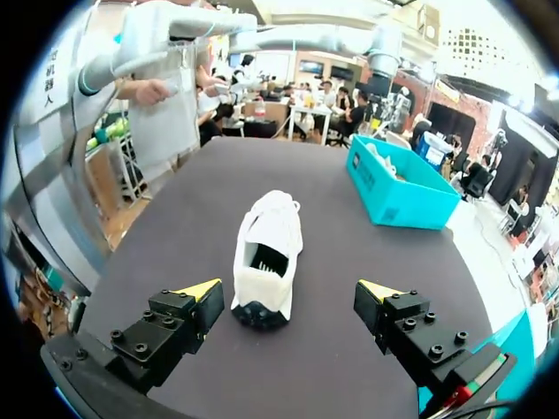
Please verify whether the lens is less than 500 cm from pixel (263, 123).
yes
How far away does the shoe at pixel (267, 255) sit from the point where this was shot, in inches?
Looks like 11.5 in.
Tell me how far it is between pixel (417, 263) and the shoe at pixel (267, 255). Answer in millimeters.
Somewhere around 367 mm.
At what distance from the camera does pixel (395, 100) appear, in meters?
Approximately 3.348 m.
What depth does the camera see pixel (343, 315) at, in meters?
0.266 m.
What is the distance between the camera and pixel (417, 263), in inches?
13.8 in, roughly.
